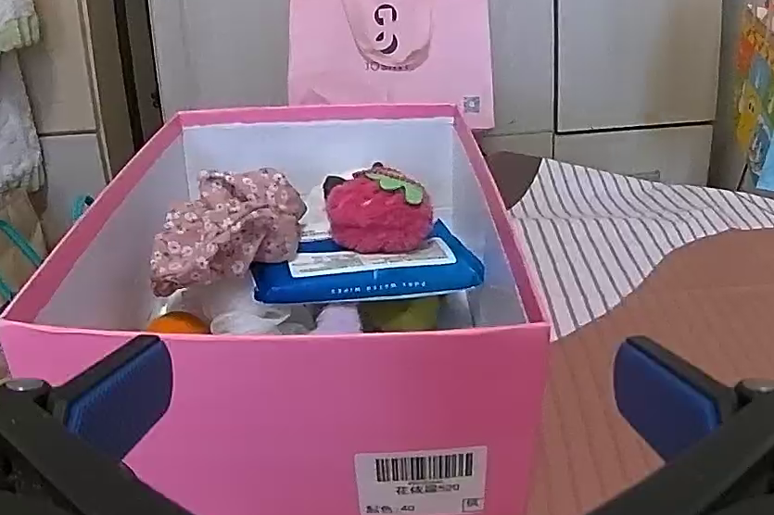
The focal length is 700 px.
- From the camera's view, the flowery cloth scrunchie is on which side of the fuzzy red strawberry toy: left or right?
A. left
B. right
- A.
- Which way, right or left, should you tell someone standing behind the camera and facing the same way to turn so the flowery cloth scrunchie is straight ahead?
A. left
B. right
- A.
